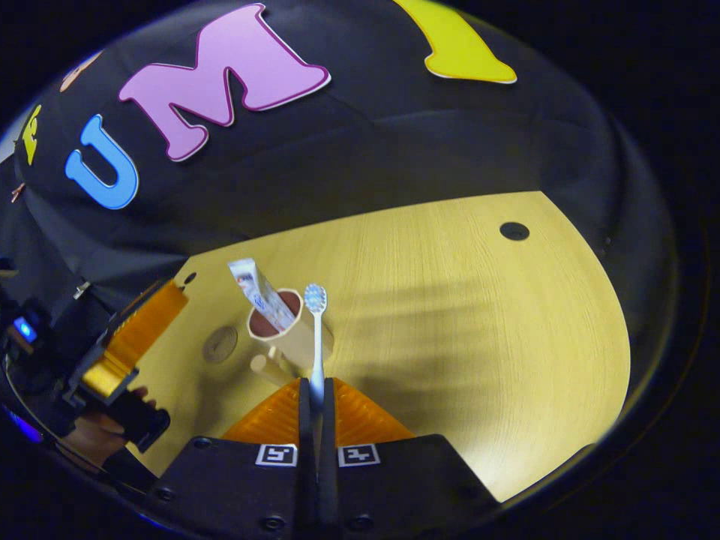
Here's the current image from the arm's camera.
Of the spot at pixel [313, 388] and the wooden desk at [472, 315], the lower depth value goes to the spot at pixel [313, 388].
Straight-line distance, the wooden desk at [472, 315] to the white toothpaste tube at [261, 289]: 10.0 in.
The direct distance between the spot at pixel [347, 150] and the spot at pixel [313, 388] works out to 15.8 in.
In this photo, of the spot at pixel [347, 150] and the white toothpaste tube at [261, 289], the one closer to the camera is the white toothpaste tube at [261, 289].
